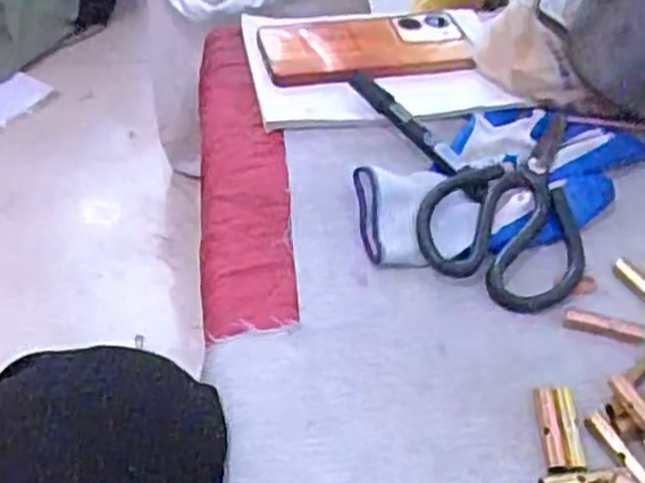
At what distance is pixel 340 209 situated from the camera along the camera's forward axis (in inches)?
19.21

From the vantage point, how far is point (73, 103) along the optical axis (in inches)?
48.99

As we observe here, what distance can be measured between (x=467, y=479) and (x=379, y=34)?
347mm

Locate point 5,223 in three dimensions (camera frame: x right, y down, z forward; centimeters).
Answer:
(-46.9, -2.6, 116.2)

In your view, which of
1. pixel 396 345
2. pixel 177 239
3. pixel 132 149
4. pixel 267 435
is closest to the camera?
pixel 267 435

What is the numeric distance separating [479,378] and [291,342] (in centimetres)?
10.0

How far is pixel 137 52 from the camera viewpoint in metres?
1.194

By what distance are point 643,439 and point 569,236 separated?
0.131 meters

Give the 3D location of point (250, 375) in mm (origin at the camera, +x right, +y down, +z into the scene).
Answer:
(-37, 69, 409)

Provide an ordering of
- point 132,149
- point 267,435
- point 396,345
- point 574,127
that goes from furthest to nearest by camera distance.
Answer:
point 132,149, point 574,127, point 396,345, point 267,435

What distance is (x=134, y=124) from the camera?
1.216 meters

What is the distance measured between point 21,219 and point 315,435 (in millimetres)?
912

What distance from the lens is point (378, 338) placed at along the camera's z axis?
432 millimetres

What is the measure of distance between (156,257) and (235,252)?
2.088 feet

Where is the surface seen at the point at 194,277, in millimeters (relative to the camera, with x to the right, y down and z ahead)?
(-175, 49, 1088)

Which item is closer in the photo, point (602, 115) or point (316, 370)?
point (316, 370)

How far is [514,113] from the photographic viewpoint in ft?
1.807

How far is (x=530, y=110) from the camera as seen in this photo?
1.810ft

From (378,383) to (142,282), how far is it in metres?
0.729

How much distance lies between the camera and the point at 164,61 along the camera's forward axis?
113.5 cm

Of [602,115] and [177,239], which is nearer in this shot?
[602,115]

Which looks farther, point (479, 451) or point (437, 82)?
point (437, 82)

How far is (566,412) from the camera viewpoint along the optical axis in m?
0.402
